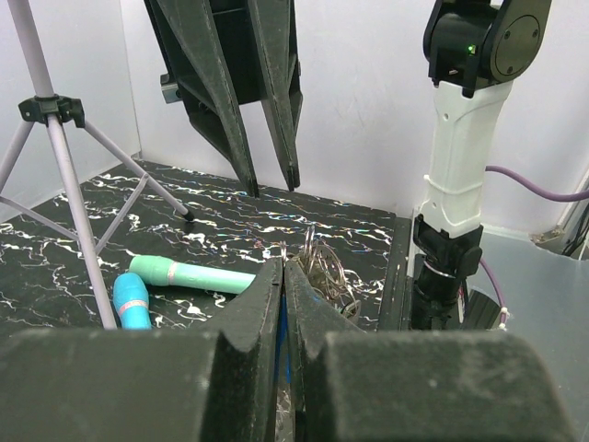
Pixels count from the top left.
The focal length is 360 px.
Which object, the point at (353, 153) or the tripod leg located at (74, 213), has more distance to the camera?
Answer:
the point at (353, 153)
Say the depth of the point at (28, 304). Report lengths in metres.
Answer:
0.507 metres
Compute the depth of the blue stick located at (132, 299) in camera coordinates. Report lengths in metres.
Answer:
0.475 metres
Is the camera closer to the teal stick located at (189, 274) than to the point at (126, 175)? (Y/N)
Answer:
Y
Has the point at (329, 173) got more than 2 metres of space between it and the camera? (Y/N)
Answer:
N
